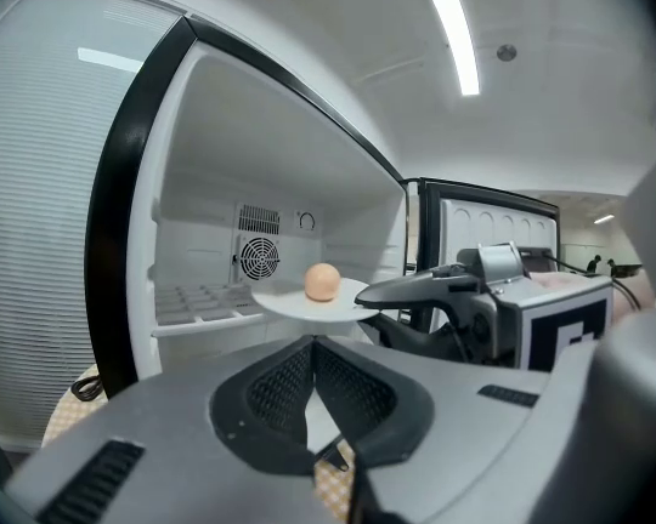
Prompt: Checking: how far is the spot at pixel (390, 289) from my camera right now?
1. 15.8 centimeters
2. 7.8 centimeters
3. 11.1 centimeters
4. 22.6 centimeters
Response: 1

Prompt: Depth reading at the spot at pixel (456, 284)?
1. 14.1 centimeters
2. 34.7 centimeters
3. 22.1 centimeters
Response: 1

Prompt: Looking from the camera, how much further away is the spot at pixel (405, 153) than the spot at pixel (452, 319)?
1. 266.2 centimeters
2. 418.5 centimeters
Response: 1

